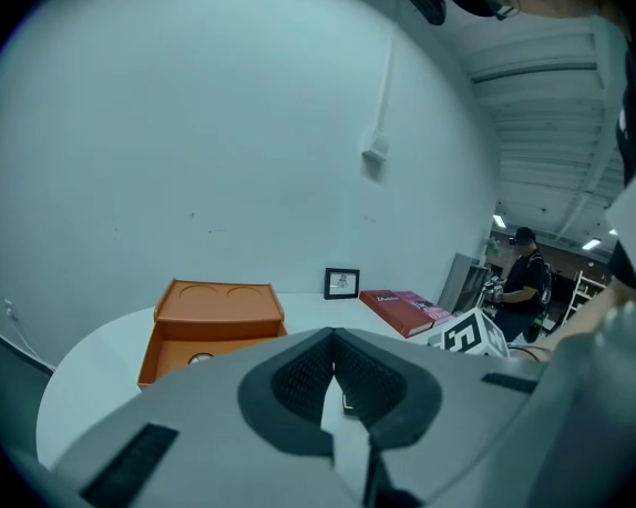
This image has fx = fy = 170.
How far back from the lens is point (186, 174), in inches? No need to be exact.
It's about 14 in away.
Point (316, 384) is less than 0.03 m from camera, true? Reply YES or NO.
NO
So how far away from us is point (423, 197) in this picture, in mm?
Roughly 719 mm from the viewpoint.
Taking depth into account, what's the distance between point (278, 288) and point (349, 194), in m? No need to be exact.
roughly 0.41 m
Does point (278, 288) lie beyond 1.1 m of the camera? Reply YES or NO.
NO
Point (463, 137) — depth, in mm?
About 751 mm from the camera.
